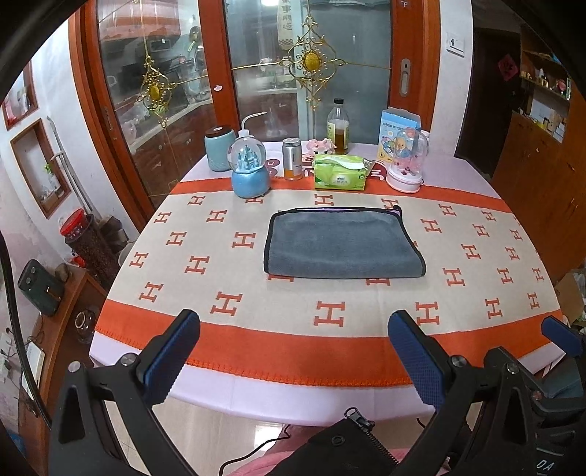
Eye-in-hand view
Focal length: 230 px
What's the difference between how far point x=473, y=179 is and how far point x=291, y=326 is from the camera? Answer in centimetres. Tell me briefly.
Depth-wise, point x=473, y=179 exceeds point x=291, y=326 by 29.4 centimeters.
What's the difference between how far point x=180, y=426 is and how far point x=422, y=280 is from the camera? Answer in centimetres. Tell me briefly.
Depth-wise, point x=180, y=426 exceeds point x=422, y=280 by 33.8 centimeters.
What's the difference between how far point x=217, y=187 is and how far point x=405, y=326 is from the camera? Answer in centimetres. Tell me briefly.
Depth-wise, point x=217, y=187 exceeds point x=405, y=326 by 53.7 centimeters.
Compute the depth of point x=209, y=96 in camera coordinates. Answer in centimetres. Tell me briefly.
The z-distance from the camera to point x=209, y=96 is 76.2 centimeters.
